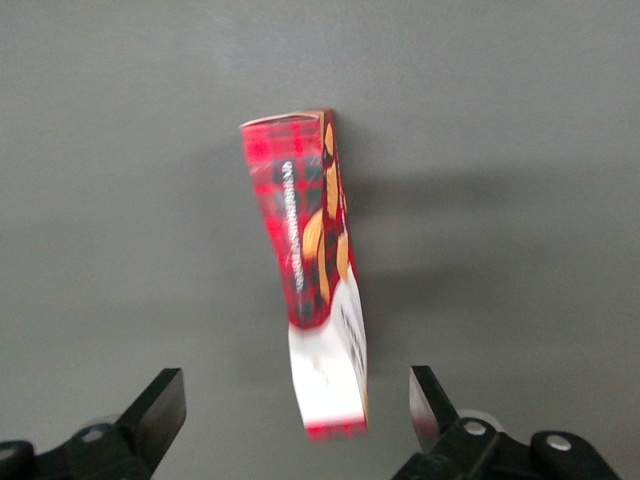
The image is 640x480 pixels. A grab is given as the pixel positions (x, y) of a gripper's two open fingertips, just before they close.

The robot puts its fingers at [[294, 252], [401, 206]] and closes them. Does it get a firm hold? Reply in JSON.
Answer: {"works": false, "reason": "finger_hits_object"}

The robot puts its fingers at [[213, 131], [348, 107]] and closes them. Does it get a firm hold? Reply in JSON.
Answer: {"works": false, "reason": "off_balance"}

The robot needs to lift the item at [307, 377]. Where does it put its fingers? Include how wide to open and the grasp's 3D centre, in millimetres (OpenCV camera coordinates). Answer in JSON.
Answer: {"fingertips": [[256, 287], [373, 285]], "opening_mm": 76, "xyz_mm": [-6, 26, 250]}

